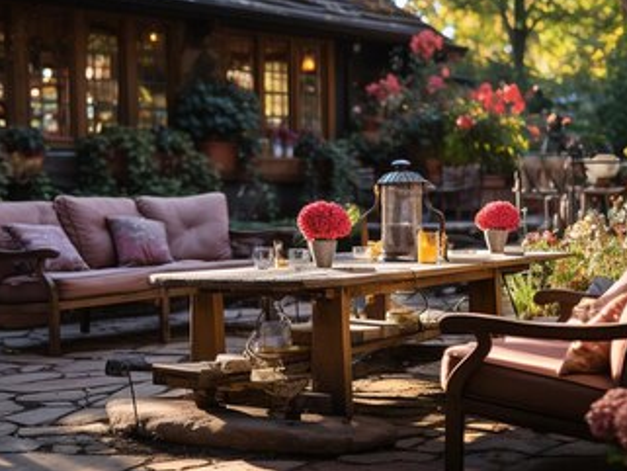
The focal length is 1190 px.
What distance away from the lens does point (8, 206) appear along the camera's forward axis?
9281mm

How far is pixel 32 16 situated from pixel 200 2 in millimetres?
1931

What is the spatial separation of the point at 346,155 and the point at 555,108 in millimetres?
13036

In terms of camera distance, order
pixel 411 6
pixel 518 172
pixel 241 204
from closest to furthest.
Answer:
pixel 518 172 → pixel 241 204 → pixel 411 6

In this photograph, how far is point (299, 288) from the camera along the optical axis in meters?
5.79

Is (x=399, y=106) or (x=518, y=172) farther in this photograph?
(x=399, y=106)

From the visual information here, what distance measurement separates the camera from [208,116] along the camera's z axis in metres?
14.7

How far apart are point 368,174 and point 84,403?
9.70m

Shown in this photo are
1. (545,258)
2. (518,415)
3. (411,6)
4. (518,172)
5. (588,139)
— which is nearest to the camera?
(518,415)

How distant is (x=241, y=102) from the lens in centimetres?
1501

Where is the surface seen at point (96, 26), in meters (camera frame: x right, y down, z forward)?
(-2.61, -2.51, 14.30)

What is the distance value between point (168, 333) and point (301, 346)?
9.61 feet

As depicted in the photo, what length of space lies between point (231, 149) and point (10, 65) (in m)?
2.90

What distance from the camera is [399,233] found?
24.2ft

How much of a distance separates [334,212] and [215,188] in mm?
7715

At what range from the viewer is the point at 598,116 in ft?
75.1

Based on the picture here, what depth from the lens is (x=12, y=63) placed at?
1342 centimetres

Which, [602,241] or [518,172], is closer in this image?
[602,241]

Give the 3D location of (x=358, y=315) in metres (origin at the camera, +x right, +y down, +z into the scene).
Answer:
(0.31, 0.55, 8.15)

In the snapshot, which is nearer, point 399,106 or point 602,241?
point 602,241

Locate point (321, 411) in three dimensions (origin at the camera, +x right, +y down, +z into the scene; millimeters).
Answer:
(39, 876, 5956)

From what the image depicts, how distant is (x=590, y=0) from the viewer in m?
25.2

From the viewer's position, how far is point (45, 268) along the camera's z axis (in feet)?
29.5
